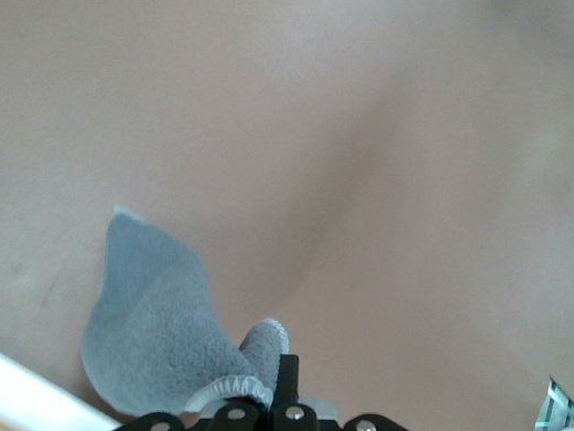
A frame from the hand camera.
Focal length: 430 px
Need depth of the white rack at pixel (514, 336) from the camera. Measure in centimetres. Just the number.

Not in view

between the point at (246, 154) and the point at (77, 359) which is further from camera

point at (246, 154)

How far does the point at (45, 280) lie from the point of view of this shot? Measure in centimetres. Just the number.

34.6

Who's closer to the camera, the towel at pixel (156, 324) or the point at (65, 179)?

towel at pixel (156, 324)

